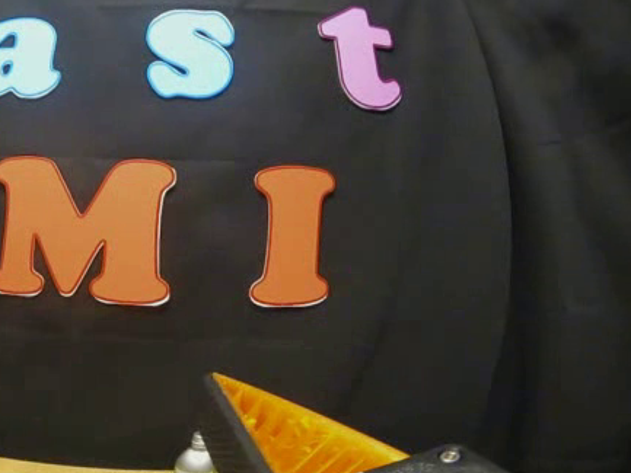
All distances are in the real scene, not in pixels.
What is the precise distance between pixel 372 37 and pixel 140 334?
922 millimetres

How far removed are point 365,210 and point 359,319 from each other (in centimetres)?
24.6

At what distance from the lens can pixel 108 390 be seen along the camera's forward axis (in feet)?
2.663

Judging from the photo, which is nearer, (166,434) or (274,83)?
(166,434)

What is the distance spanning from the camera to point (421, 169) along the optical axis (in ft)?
3.425

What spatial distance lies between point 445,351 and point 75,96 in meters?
1.008

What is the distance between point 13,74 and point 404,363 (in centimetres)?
109.8

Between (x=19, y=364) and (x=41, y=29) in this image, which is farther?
(x=41, y=29)

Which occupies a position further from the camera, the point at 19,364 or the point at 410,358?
the point at 410,358

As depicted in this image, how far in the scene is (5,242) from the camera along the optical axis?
2.543 feet

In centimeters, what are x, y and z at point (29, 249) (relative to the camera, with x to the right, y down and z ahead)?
(-53.3, 3.8, 78.8)

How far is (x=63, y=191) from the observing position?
813 mm

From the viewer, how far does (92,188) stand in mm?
834

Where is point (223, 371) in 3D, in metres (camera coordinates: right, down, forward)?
(-0.155, 0.295, 0.874)

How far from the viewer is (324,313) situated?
3.084 ft

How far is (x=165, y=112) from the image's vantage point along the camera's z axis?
0.894 m

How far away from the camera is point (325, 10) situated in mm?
1057

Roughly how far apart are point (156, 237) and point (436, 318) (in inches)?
24.48

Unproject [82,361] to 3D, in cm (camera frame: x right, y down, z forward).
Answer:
(-41.5, 28.5, 80.2)

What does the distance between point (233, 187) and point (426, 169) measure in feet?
1.435

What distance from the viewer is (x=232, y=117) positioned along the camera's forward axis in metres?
0.933
